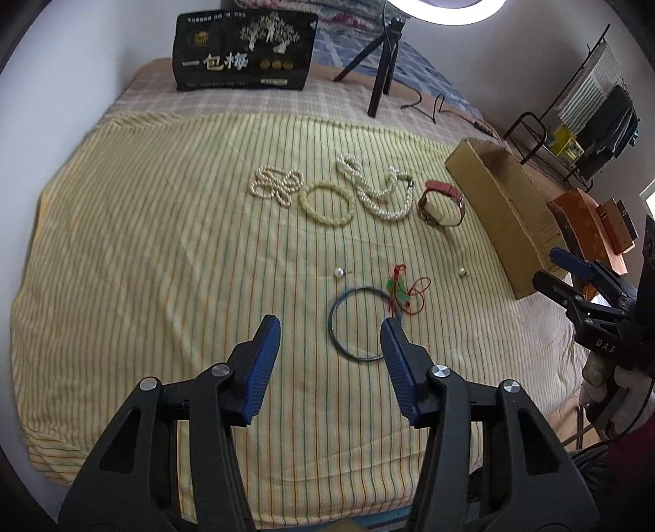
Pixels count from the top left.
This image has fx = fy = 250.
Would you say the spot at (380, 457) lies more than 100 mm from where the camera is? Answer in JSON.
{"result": true}
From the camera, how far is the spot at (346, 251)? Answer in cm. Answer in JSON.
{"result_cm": 24.2}
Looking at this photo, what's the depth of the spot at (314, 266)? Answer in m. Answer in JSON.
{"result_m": 0.227}
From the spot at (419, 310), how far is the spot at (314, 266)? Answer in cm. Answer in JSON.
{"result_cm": 11.1}
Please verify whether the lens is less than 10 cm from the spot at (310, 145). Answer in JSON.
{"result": false}
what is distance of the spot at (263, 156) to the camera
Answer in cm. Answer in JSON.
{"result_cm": 27.1}
